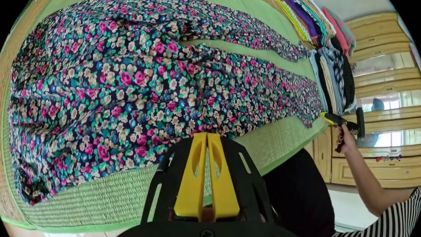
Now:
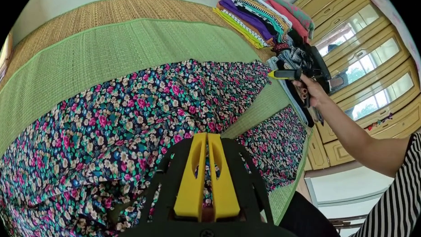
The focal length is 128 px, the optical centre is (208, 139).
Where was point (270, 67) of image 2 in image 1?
[308, 56]
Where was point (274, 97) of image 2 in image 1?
[306, 73]
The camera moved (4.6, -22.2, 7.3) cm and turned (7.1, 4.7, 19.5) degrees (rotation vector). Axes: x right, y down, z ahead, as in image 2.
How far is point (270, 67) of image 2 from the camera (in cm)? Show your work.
In image 1: (308, 56)
Lens distortion: too large to triangulate
Estimated depth ≈ 54.8 cm
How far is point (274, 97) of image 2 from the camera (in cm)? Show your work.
In image 1: (306, 73)
Lens distortion: too large to triangulate
Estimated depth ≈ 45.8 cm
